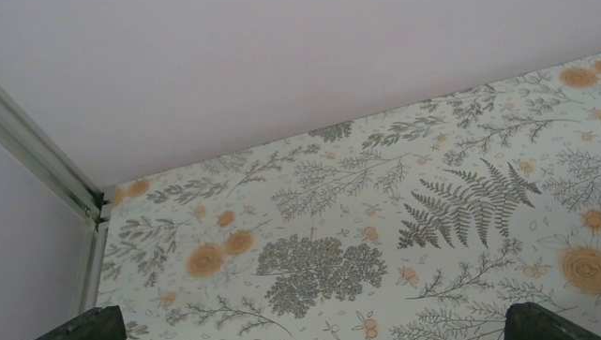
So how far away from us is pixel x=437, y=63 in this picture?
(a) 110.5 cm
(b) 50.1 cm
(c) 74.5 cm
(d) 33.8 cm
Answer: b
between pixel x=80, y=53 and pixel x=113, y=139 which is further from camera
(a) pixel x=113, y=139
(b) pixel x=80, y=53
Answer: a
What is the distance between the camera and pixel x=185, y=49?
(a) 67.7 cm
(b) 104.4 cm
(c) 43.9 cm
Answer: c
Does pixel x=383, y=172 lie beyond 20 cm of the camera?
(a) No
(b) Yes
Answer: b
what is distance of pixel x=26, y=279 to the camera
(a) 180.3 cm
(b) 20.5 cm
(c) 42.3 cm
(d) 87.3 cm
Answer: c
What is the distance between the camera and pixel x=119, y=289?
(a) 43.0 cm
(b) 24.0 cm
(c) 13.4 cm
(d) 77.2 cm
Answer: a
